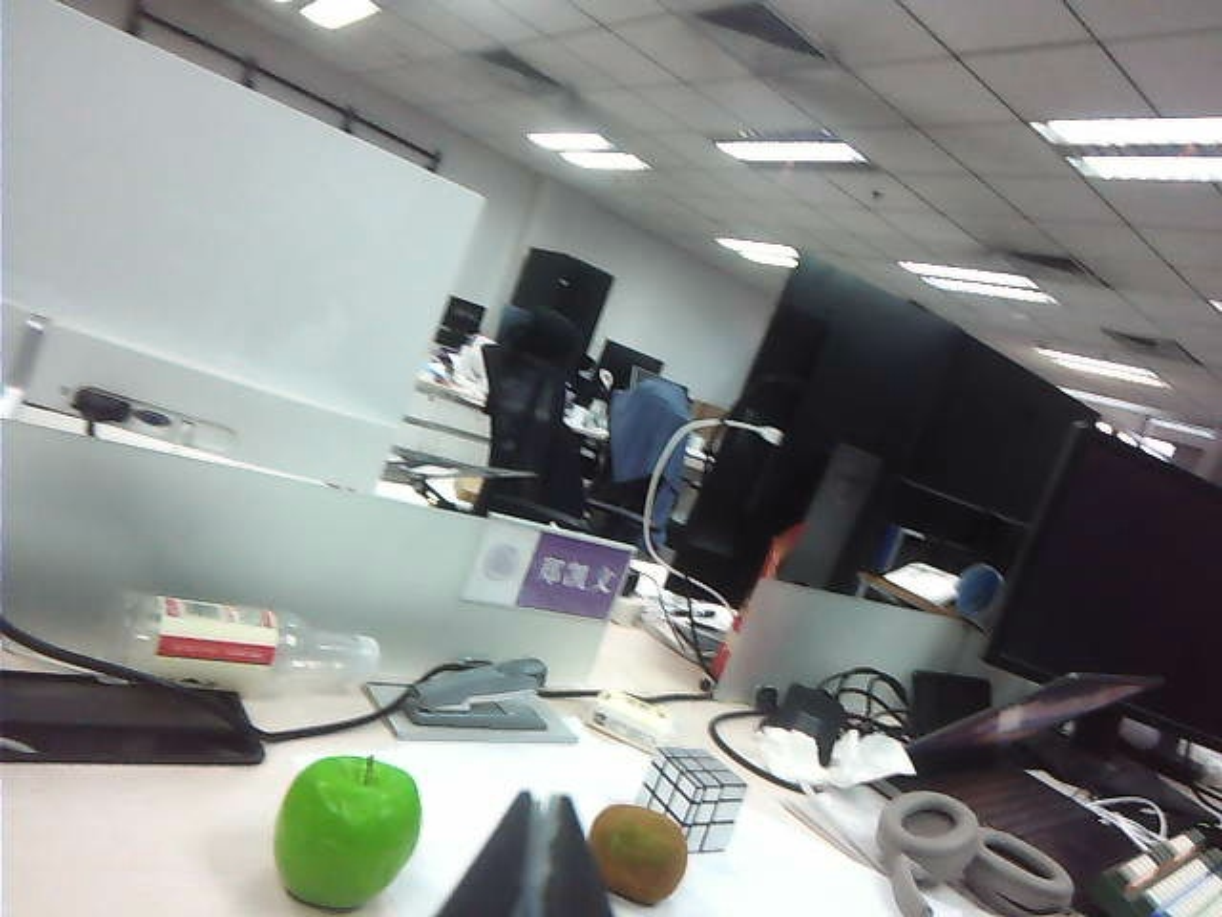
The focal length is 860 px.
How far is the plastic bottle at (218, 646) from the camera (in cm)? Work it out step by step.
Physical size ≈ 19.6 cm
Opposite edges: (127, 633), (377, 669)
Size in the image = √((377 − 127)² + (669 − 633)²) = 253 px
Distance = focal length × physical size / size in the image = 860 × 19.6 / 253 = 66.6 cm
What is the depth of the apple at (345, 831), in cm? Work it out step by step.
Physical size ≈ 7.5 cm
Opposite edges: (280, 815), (413, 848)
Size in the image = √((413 − 280)² + (848 − 815)²) = 137 px
Distance = focal length × physical size / size in the image = 860 × 7.5 / 137 = 47.1 cm
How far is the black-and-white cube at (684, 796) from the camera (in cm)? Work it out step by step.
Physical size ≈ 7.7 cm
Opposite edges: (644, 782), (736, 814)
Size in the image = √((736 − 644)² + (814 − 782)²) = 97 px
Distance = focal length × physical size / size in the image = 860 × 7.7 / 97 = 68.3 cm
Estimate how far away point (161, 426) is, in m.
0.776
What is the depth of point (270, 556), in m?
0.709
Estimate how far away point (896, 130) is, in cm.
471.5
